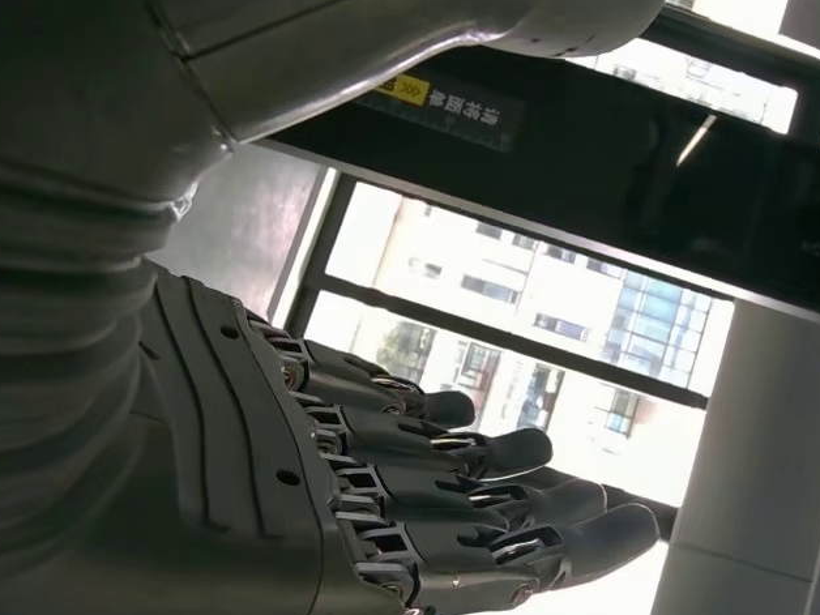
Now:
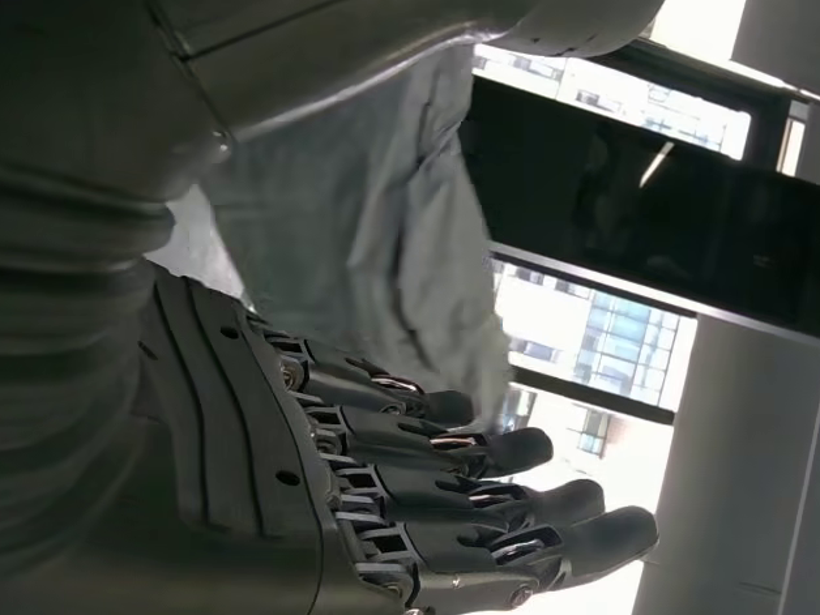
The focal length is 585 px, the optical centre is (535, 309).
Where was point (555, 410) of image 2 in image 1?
[583, 388]
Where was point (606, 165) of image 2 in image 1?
[654, 147]
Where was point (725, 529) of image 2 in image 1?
[754, 517]
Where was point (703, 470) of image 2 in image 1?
[734, 457]
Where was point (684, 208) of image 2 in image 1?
[736, 190]
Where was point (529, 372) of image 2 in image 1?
[557, 350]
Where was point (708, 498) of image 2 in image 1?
[738, 484]
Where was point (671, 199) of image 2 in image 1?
[722, 180]
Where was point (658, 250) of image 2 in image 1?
[706, 234]
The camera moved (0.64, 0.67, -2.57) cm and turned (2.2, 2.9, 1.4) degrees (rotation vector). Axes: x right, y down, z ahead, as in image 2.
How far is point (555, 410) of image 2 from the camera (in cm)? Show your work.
In image 1: (583, 388)
Lens distortion: small
Without the rotation = (583, 388) rotated by (-2.2, -2.9, -1.4) degrees = (556, 410)
Shift in x = 556 − 555 = 1 px, too small to triangulate
Depth ≈ 240.4 cm
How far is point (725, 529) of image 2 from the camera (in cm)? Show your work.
In image 1: (754, 517)
Lens distortion: small
Without the rotation = (754, 517) rotated by (-2.2, -2.9, -1.4) degrees = (729, 534)
Shift in y = 534 − 529 = 5 px, too small to triangulate
Depth ≈ 212.5 cm
